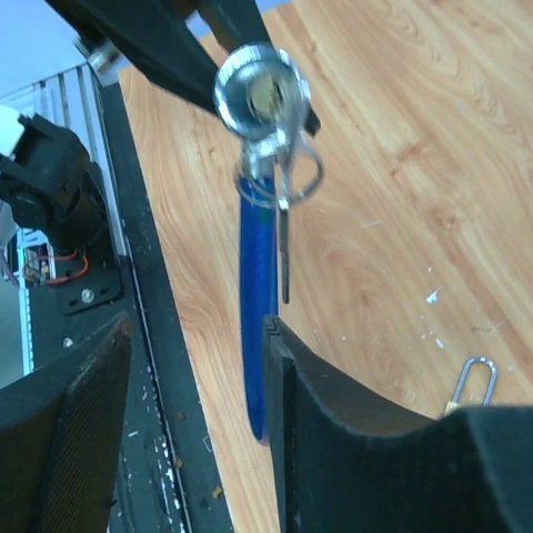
Prompt: So is the brass padlock near 471,383 left of the fingers, or right of them?
(1) left
(2) right
Response: 2

Prompt: What's the distance from my viewpoint to the brass padlock near 471,383?
(1) 177 centimetres
(2) 82 centimetres
(3) 38 centimetres
(4) 18 centimetres
Response: 3

